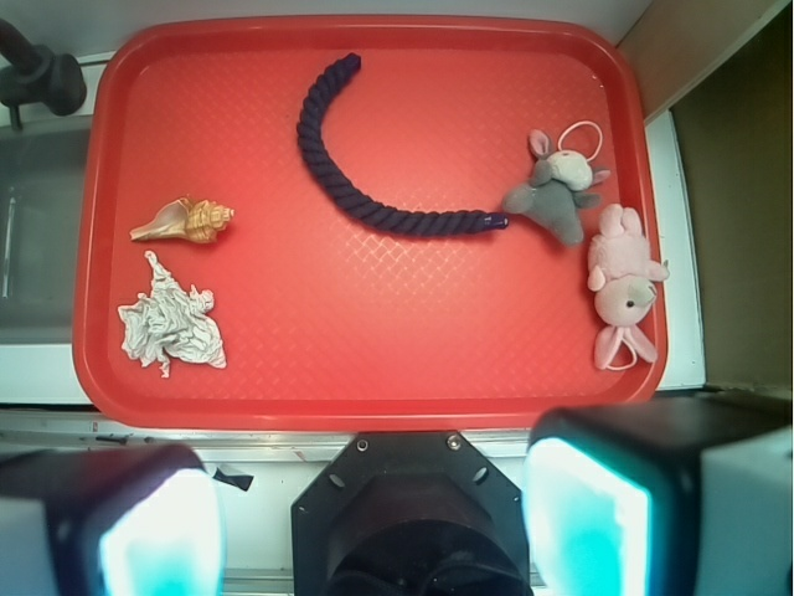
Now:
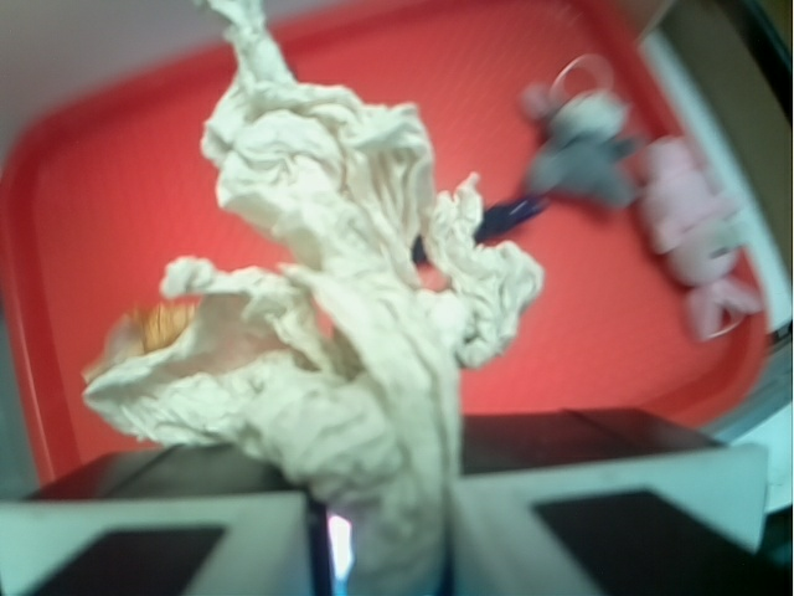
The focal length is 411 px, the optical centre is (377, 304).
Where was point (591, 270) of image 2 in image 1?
[532, 285]
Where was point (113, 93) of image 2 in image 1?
[218, 28]
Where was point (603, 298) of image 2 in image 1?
[534, 309]
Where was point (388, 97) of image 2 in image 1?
[428, 102]
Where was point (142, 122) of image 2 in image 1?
[233, 58]
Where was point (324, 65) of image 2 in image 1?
[387, 60]
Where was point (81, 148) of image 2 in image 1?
[180, 62]
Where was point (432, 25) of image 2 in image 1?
[482, 56]
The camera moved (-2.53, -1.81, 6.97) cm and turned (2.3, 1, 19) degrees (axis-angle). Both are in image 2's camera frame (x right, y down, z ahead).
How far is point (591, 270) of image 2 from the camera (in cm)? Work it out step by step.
Match in image 1: (532, 285)
Lens distortion: small
Without the rotation = (532, 285) rotated by (-2.3, -1, -19) degrees = (512, 254)
Disparity in x = 512 - 591 = -79 px
Pixels from centre = 512 - 377 = 135 px
Depth = (focal length × move right - pixels from centre × move ahead) / disparity = (411 × (-2.53) - 135 × 6.97) / (-79) = (-1039.83 - 940.95) / (-79) = -1980.78 / (-79) = 25.1 cm
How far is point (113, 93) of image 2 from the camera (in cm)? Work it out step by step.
Match in image 1: (218, 28)
Lens distortion: too large to triangulate
Depth by eye ≈ 25.9 cm
